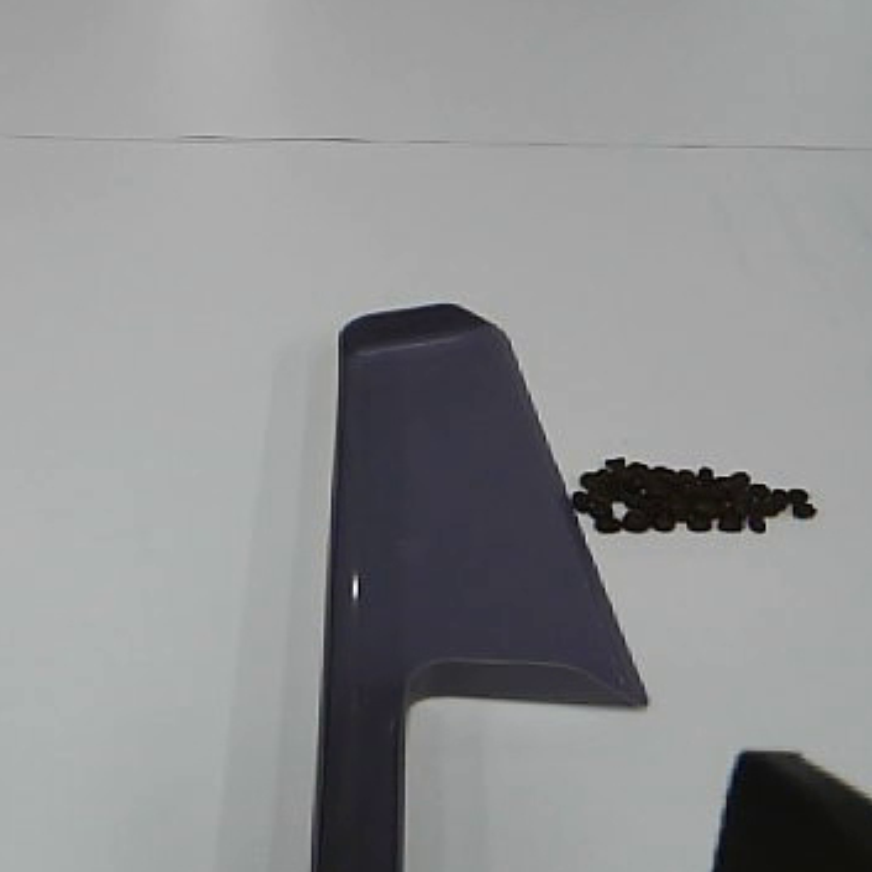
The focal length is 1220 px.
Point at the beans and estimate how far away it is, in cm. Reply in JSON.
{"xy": [692, 497], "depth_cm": 50.4}
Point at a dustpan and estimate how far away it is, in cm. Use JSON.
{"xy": [436, 554], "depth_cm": 47.4}
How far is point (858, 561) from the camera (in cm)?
48.2
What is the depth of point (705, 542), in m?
0.488
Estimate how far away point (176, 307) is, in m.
0.588
